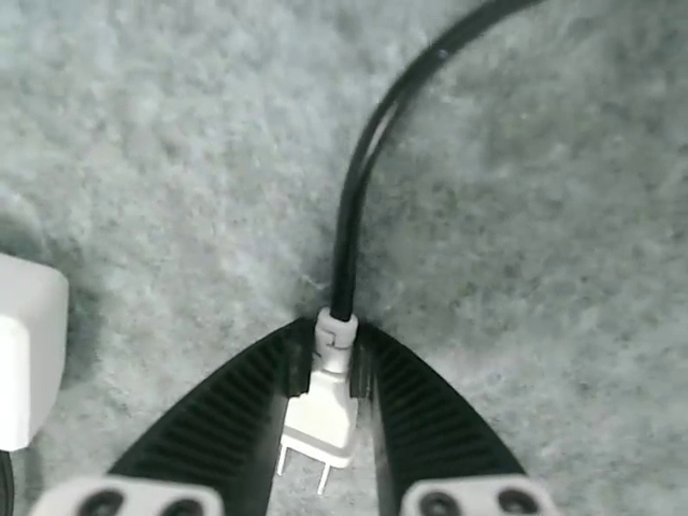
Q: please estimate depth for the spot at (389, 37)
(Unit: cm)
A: I'd estimate 8.0 centimetres.
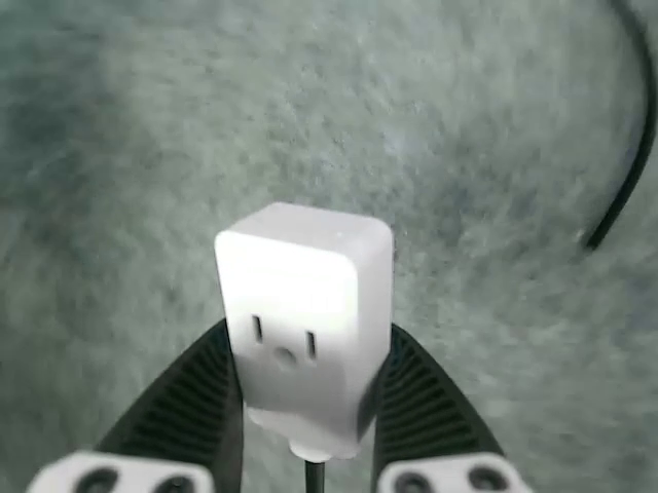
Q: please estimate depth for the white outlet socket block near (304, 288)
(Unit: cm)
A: I'd estimate 9.3 centimetres.
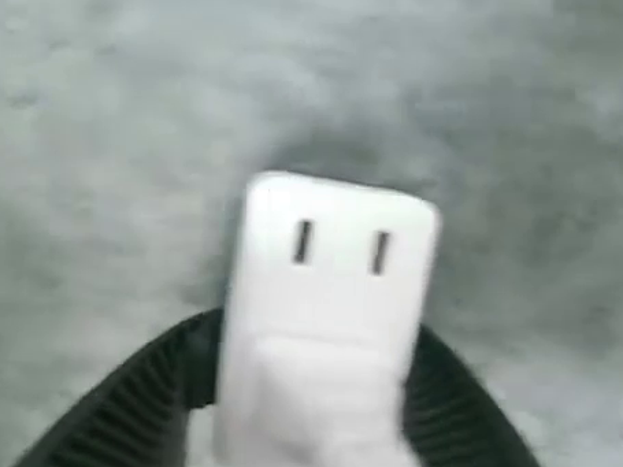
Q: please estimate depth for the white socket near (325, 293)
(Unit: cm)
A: I'd estimate 10.2 centimetres.
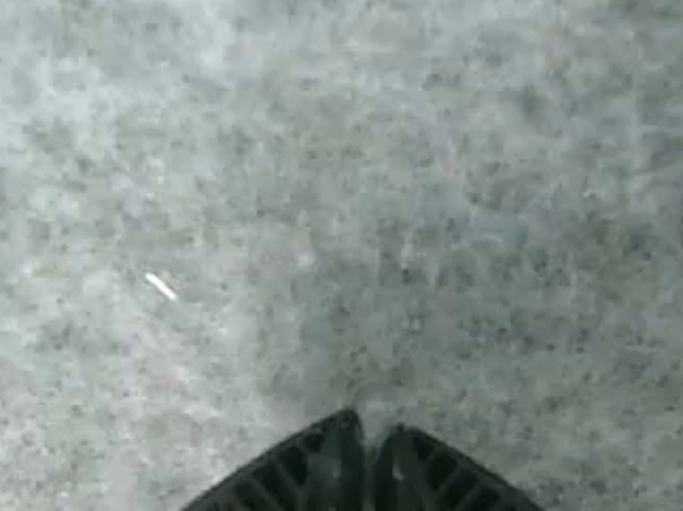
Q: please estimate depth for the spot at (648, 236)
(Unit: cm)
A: I'd estimate 10.9 centimetres.
